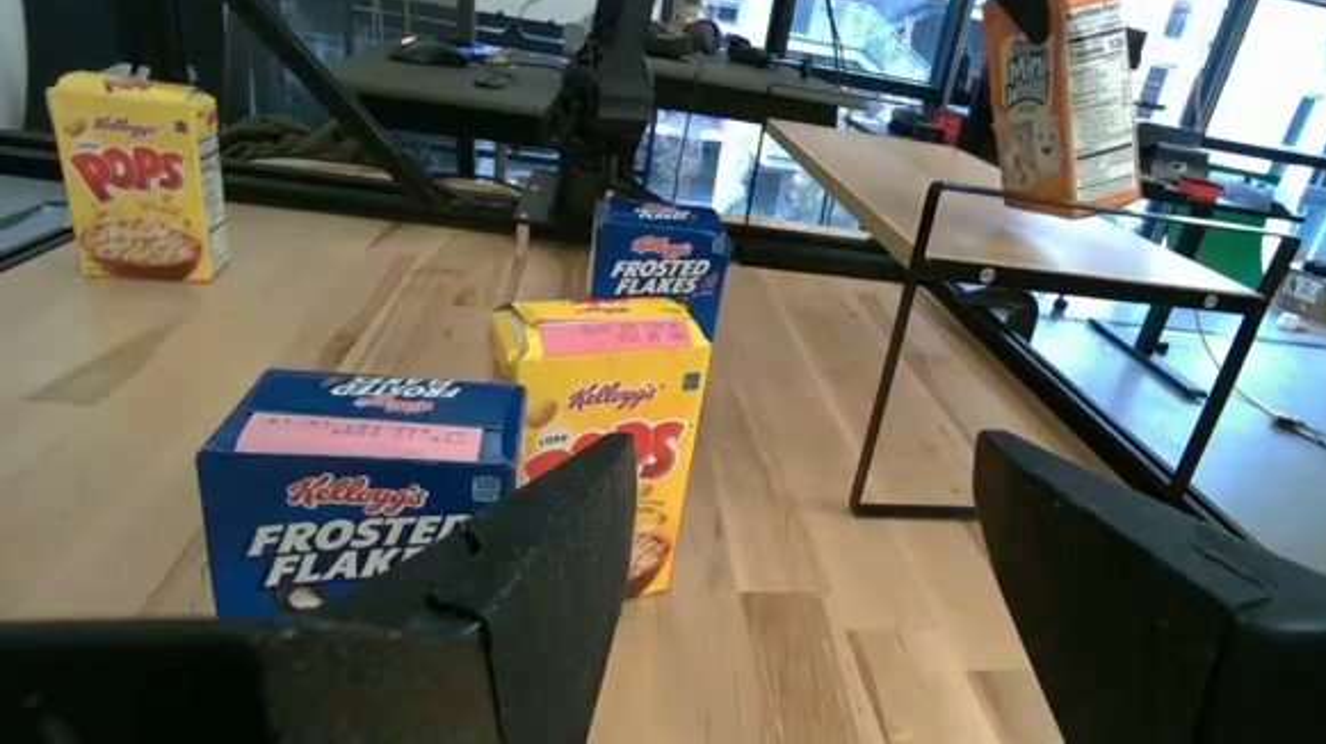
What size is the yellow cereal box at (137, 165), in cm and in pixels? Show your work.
Physical span ~ 12.8 cm
Edges: (131, 78), (146, 276)
Apparent span = sqrt((146 - 131)**2 + (276 - 78)**2) = 199 px
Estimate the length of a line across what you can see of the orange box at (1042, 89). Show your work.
Physical span ~ 7.6 cm
Edges: (990, 95), (1131, 79)
Apparent span = sqrt((1131 - 990)**2 + (95 - 79)**2) = 142 px
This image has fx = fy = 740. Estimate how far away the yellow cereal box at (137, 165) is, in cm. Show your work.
Depth = focal length * physical span / apparent span = 740 * 12.8 / 199 = 47.6 cm
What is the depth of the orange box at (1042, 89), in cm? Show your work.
Depth = focal length * physical span / apparent span = 740 * 7.6 / 142 = 39.6 cm
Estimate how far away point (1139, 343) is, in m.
3.43
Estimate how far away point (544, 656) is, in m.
0.07
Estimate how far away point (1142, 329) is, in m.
3.56
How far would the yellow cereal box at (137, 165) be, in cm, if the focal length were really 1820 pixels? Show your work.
Depth = focal length * physical span / apparent span = 1820 * 12.8 / 199 = 117.1 cm
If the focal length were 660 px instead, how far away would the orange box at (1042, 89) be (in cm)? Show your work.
Depth = focal length * physical span / apparent span = 660 * 7.6 / 142 = 35.3 cm
